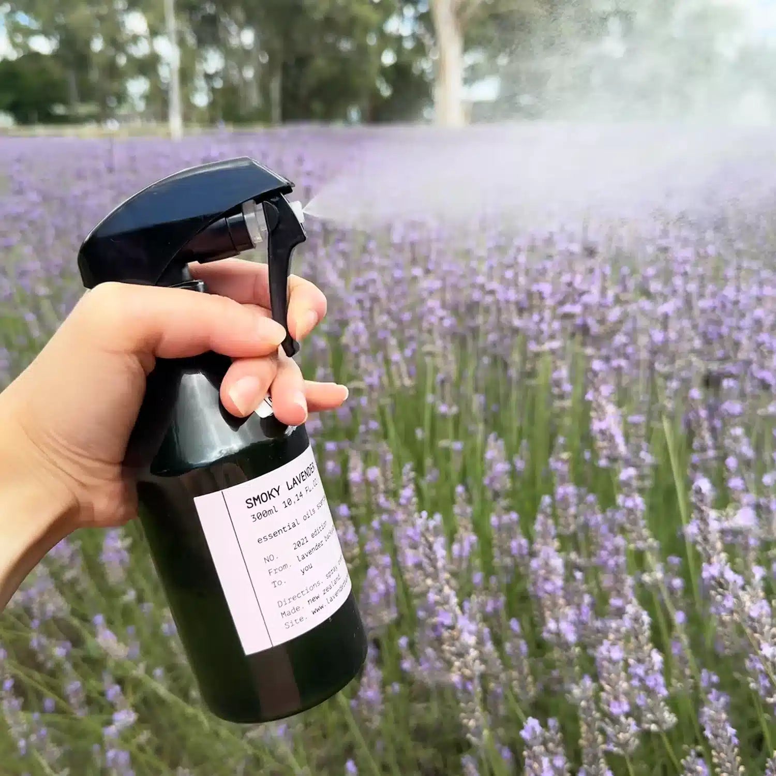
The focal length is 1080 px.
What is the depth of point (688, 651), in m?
0.48
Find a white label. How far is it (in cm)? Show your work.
Location: (276, 552)
Edge pixels: (268, 473), (284, 641)
Apparent span = sqrt((284 - 268)^2 + (641 - 473)^2) = 169 px
Actual span: about 6.2 cm
Depth = focal length * actual span / apparent span = 1080 * 6.2 / 169 = 39.6 cm
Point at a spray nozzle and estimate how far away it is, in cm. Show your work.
Location: (199, 230)
Edge pixels: (81, 246), (302, 218)
Apparent span = sqrt((302 - 81)^2 + (246 - 218)^2) = 223 px
Actual span: about 8.0 cm
Depth = focal length * actual span / apparent span = 1080 * 8.0 / 223 = 38.7 cm
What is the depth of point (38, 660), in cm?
58.5
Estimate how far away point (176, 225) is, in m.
0.38
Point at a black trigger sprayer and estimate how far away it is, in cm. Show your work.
Location: (229, 464)
Edge pixels: (179, 173), (276, 716)
Apparent span = sqrt((276 - 179)^2 + (716 - 173)^2) = 552 px
Actual span: about 20.4 cm
Depth = focal length * actual span / apparent span = 1080 * 20.4 / 552 = 39.9 cm
